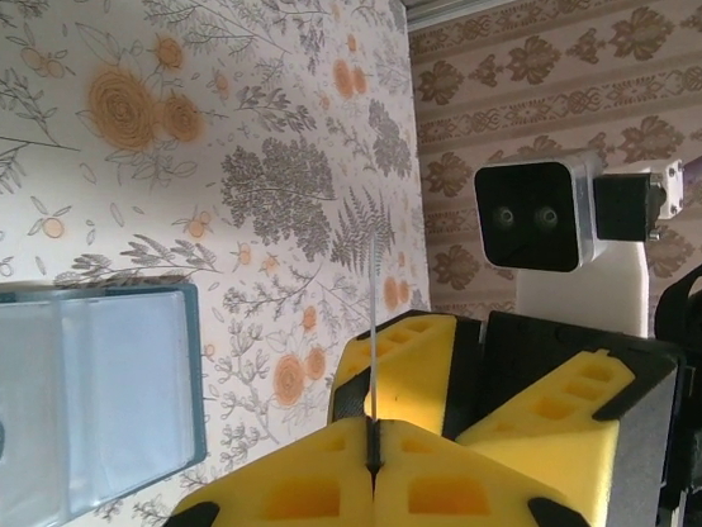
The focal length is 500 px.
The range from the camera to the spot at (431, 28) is 76 centimetres.
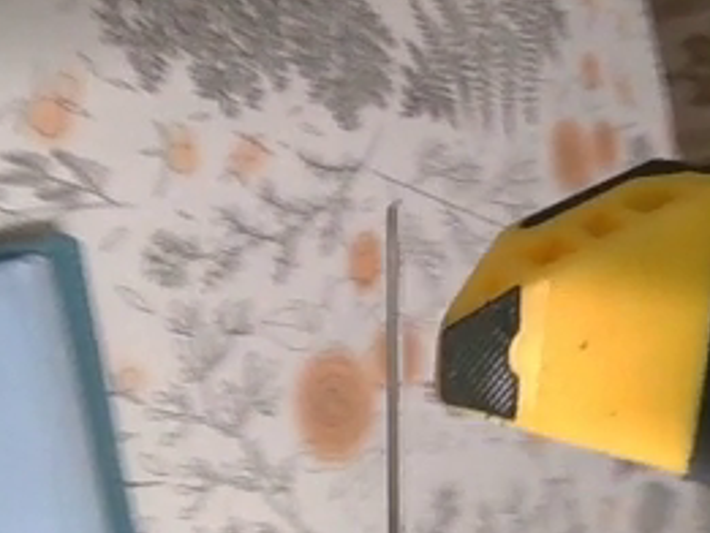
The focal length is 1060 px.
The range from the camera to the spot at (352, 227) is 38 centimetres.
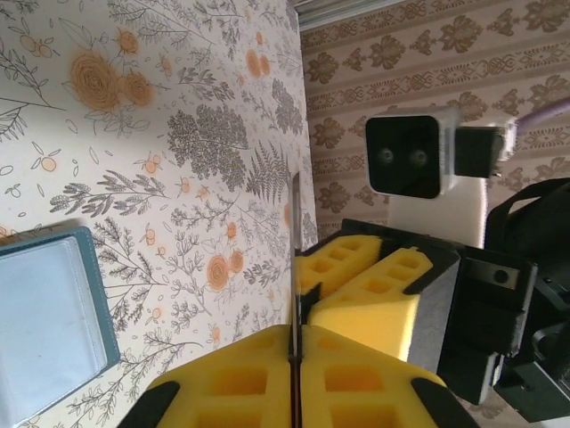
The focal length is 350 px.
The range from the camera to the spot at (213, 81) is 41 centimetres.
